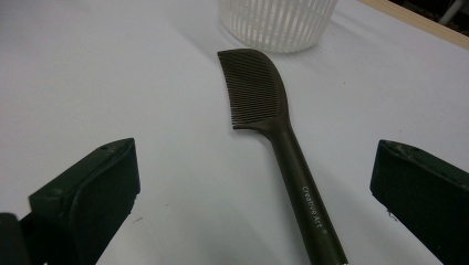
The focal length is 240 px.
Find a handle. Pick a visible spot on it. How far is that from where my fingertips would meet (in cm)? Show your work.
Where the fingertips would meet: pixel (253, 146), depth ≈ 11.2 cm
Handle: pixel (324, 251), depth ≈ 12.4 cm
Ahead = object depth − fingertip depth = 12.4 − 11.2 = 1.2 cm
Right of the fingertips ≈ 3.8 cm
Down from the fingertips ≈ 5.5 cm
Total distance = √(ahead² + right² + down²) = √(1.2² + 3.8² + 5.5²) = 6.8 cm
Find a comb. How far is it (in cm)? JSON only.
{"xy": [254, 84], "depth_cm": 21.5}
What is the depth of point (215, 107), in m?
0.206
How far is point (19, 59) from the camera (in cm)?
22.7
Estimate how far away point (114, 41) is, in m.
0.253
